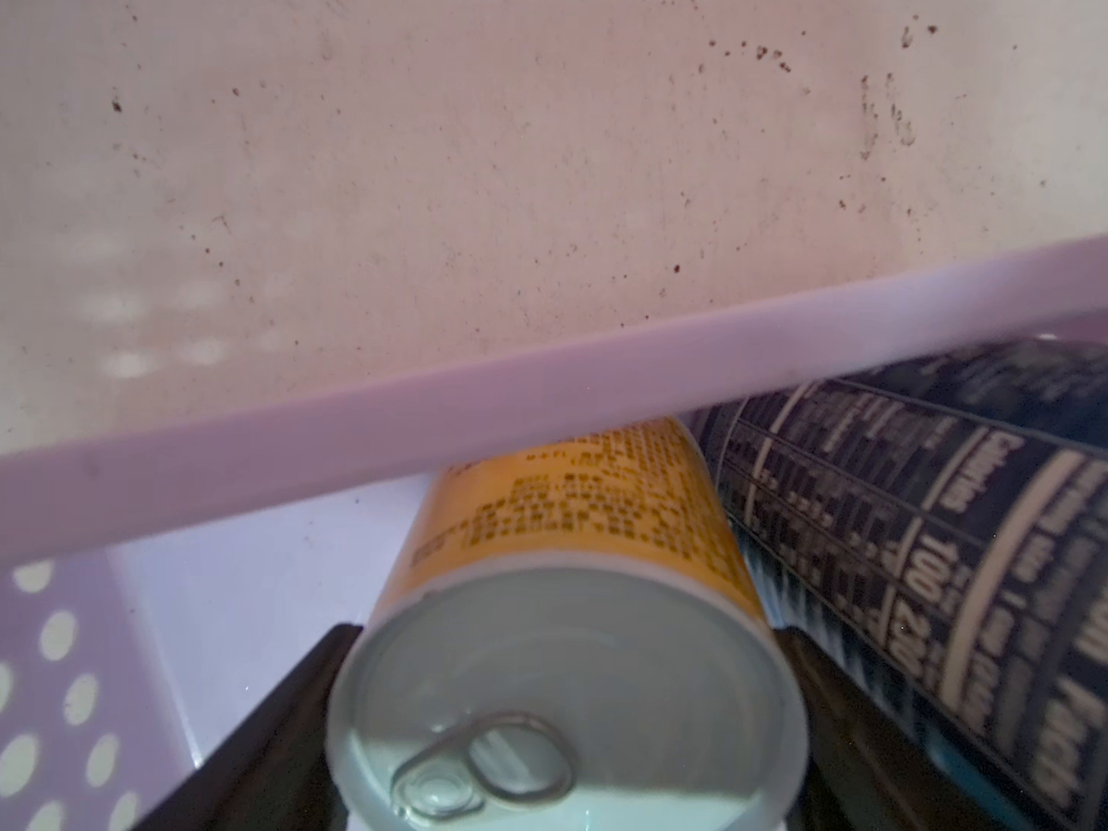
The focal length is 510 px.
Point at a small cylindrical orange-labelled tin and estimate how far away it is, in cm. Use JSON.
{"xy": [568, 687], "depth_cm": 6.8}
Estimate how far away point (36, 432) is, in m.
0.121
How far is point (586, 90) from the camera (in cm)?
13.4
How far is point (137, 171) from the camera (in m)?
0.118
